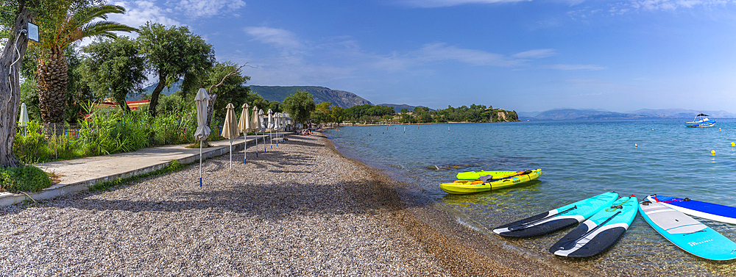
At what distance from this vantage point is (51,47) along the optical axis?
1304cm

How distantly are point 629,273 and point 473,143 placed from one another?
2840cm

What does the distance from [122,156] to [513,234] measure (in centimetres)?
1248

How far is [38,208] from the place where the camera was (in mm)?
5426

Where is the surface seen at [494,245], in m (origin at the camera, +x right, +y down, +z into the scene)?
(2.38, 2.02, 5.94)

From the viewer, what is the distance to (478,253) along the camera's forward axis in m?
5.50

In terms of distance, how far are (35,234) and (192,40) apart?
18718 millimetres

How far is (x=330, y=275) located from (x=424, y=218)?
395 centimetres

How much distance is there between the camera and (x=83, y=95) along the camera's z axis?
22500 mm

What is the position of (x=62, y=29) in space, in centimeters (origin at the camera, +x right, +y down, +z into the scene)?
(-1234, -439, 1272)

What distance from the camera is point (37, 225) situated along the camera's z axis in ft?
15.6

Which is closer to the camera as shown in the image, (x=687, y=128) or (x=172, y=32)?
(x=172, y=32)

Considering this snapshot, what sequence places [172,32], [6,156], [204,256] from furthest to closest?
[172,32], [6,156], [204,256]

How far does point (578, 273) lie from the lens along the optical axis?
16.2 feet

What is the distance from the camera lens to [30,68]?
1984cm

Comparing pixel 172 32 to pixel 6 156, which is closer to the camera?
pixel 6 156

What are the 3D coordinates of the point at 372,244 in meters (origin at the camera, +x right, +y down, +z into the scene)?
(0.07, 1.73, 5.16)

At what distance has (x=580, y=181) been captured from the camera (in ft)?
40.3

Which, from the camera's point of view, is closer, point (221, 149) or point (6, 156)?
point (6, 156)

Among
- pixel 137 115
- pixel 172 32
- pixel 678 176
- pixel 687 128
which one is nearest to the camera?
pixel 678 176

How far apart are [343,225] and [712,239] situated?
6.92m

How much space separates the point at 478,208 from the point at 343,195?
12.0 ft

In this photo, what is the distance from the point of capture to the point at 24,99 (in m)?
20.2
